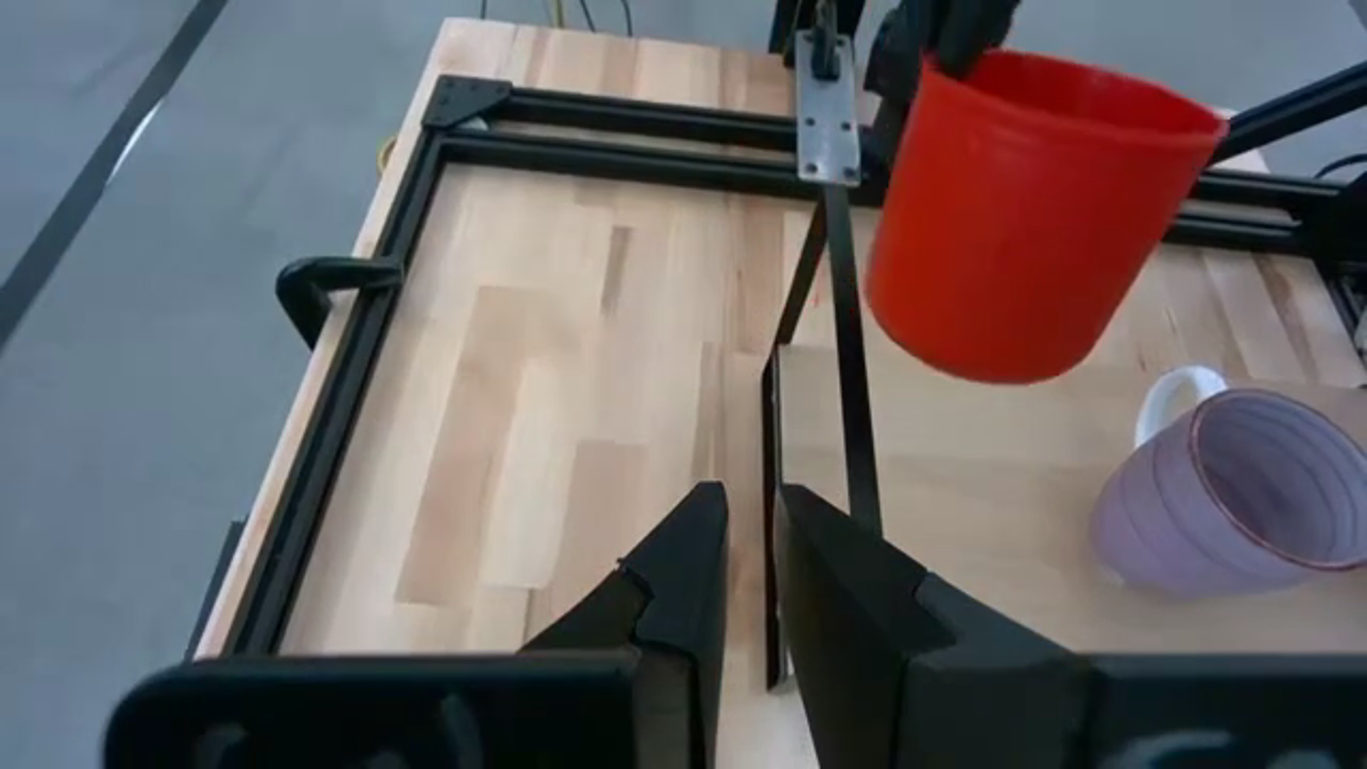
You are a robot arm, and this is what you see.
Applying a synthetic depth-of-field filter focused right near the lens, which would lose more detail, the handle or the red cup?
The handle
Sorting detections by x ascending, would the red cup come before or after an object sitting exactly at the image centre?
After
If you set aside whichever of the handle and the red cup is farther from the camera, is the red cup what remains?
Yes
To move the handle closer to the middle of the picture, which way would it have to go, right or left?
Left
